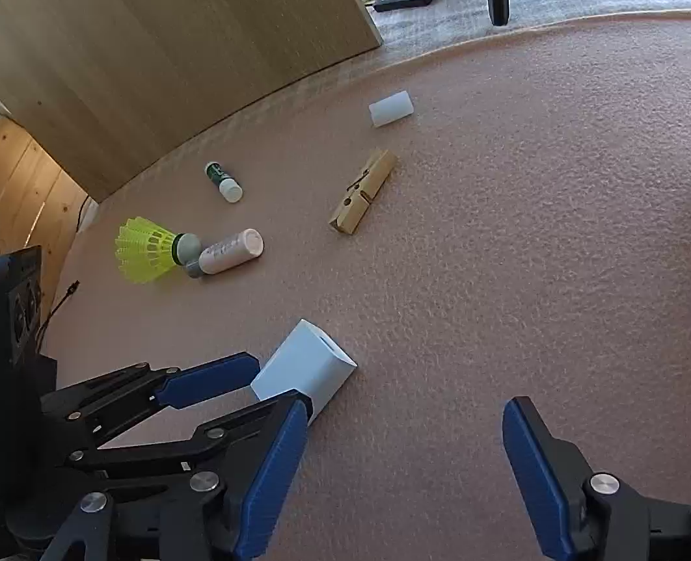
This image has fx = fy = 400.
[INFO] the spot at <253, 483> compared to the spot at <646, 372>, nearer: spot at <253, 483>
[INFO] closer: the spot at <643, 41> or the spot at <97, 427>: spot at <97, 427>
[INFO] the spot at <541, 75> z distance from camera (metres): 0.215
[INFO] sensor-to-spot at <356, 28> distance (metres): 0.316
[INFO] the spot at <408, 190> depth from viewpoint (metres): 0.231
